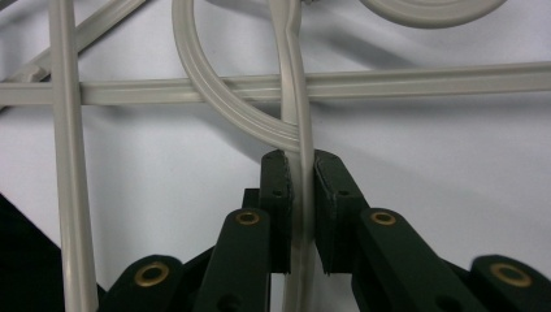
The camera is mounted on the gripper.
<question>I need to know which of the spot at pixel (216,238) and the spot at pixel (96,68) is farther from the camera.</question>
<answer>spot at pixel (96,68)</answer>
<question>I need to know which of the spot at pixel (16,66) and the spot at pixel (118,82) is farther from the camera.</question>
<answer>spot at pixel (16,66)</answer>
<question>I need to know which of the spot at pixel (536,35) and the spot at pixel (78,299) is farther from the camera.</question>
<answer>spot at pixel (536,35)</answer>
<question>Estimate, in the real 3D scene, the distance from the spot at pixel (55,17) to the spot at pixel (16,66). Answer in cm. Digits only.</question>
<answer>5.6</answer>
<question>How far is the spot at pixel (96,68) away from the spot at pixel (78,299)? Answer in cm. Digits only.</question>
<answer>10.7</answer>
<question>I want to know how far the spot at pixel (55,17) is from the camera. Answer in cm. Digits only.</question>
<answer>10.9</answer>
<question>Report the point-to-point distance between the spot at pixel (536,35) and the spot at pixel (216,238). Answer in cm. Digits only.</question>
<answer>15.2</answer>
